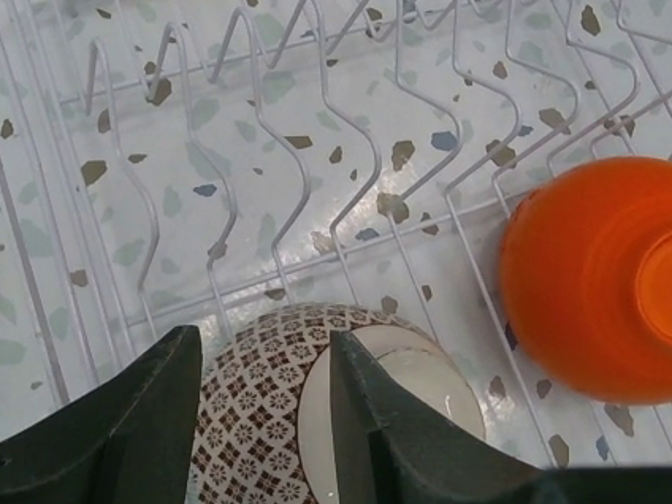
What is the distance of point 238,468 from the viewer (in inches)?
7.89

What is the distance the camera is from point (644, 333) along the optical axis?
24.0 cm

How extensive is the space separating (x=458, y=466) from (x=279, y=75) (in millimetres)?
287

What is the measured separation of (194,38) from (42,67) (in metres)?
0.08

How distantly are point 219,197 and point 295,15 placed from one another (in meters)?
0.11

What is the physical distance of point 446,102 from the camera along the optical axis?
34.5 cm

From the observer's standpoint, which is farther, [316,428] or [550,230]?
[550,230]

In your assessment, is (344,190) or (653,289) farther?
(344,190)

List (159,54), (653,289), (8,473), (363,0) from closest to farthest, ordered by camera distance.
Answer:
1. (8,473)
2. (653,289)
3. (159,54)
4. (363,0)

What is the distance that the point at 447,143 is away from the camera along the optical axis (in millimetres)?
339

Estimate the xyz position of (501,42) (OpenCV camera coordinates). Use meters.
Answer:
(0.096, -0.122, 0.362)

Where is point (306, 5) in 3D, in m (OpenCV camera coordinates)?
(-0.017, -0.139, 0.345)

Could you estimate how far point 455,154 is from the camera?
336mm

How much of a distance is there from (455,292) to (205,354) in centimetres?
12.9

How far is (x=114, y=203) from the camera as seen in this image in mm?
296

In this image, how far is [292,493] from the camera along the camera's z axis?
19.1cm

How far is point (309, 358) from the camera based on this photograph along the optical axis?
0.678ft

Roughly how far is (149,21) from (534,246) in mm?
228

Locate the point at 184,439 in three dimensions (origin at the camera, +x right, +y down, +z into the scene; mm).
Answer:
(-30, 38, 123)

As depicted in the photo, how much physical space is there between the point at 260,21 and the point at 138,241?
5.51 inches

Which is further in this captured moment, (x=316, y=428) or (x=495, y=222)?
(x=495, y=222)

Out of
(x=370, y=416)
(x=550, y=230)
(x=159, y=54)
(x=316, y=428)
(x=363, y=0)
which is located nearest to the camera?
(x=370, y=416)

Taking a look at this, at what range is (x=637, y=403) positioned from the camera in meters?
0.27
